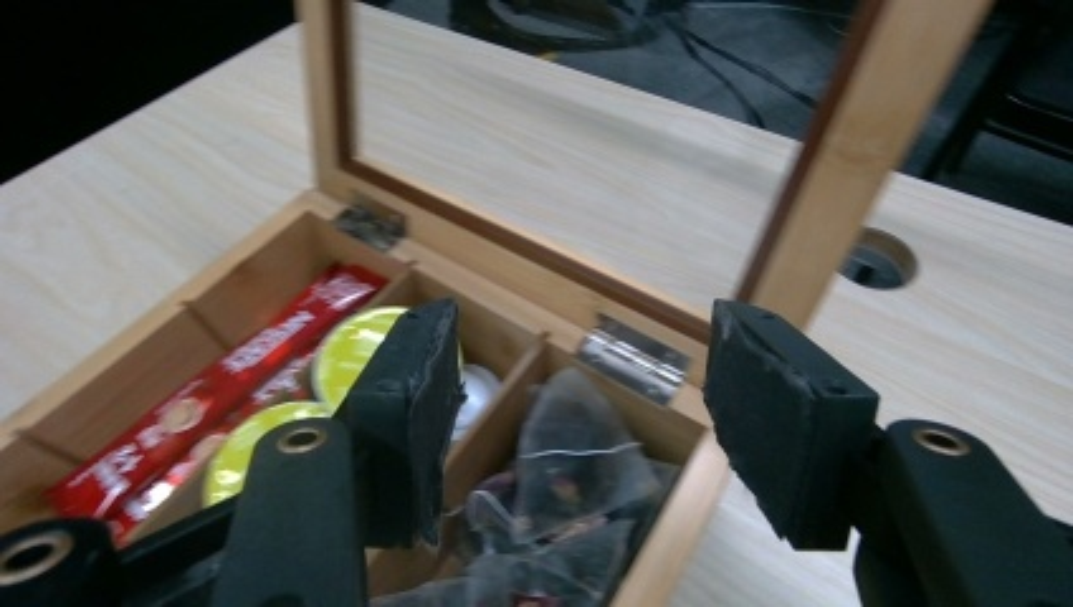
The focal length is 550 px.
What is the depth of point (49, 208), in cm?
39.2
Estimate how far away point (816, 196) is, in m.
0.150
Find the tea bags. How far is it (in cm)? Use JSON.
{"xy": [558, 494], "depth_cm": 18.5}
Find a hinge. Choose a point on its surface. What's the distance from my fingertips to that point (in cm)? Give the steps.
Where the fingertips would meet: at (579, 335), depth ≈ 11.2 cm
Hinge: at (633, 355), depth ≈ 20.4 cm
Forward = object depth − fingertip depth = 20.4 − 11.2 = 9.2 cm
Right of the fingertips ≈ 2.8 cm
Down from the fingertips ≈ 1.3 cm
Distance = √(forward² + right² + down²) = √(9.2² + 2.8² + 1.3²) = 9.7 cm
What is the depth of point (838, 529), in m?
0.071
